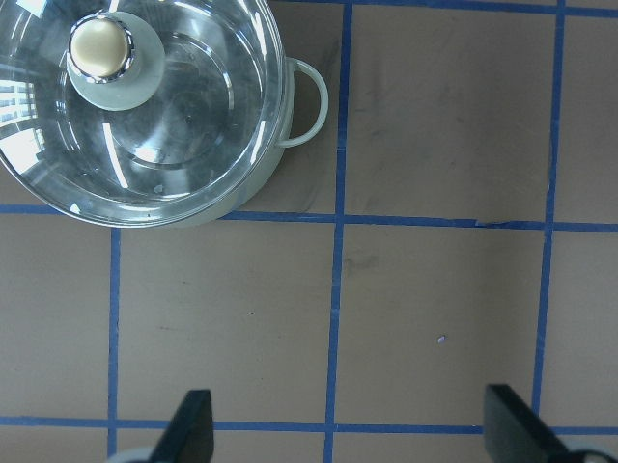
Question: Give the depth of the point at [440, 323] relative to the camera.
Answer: 504 mm.

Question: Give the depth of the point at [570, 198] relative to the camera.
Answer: 500 mm.

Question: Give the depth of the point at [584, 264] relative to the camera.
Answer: 505 mm.

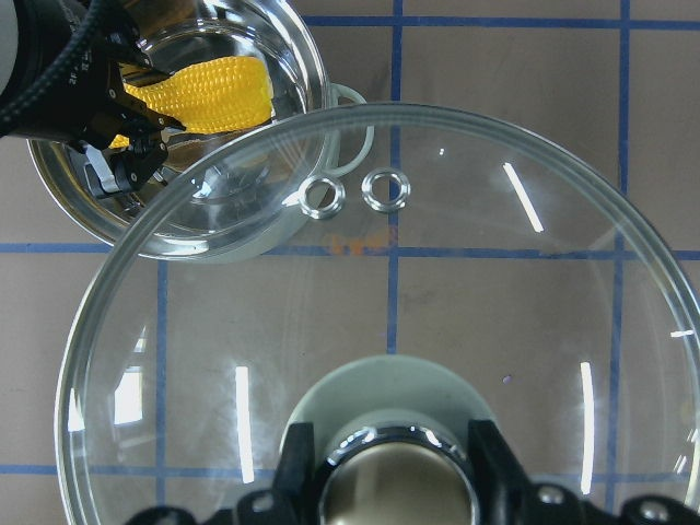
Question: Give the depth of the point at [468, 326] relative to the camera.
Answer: 522 mm.

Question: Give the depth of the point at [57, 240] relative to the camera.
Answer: 527 mm.

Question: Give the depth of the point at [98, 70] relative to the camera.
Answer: 257 mm.

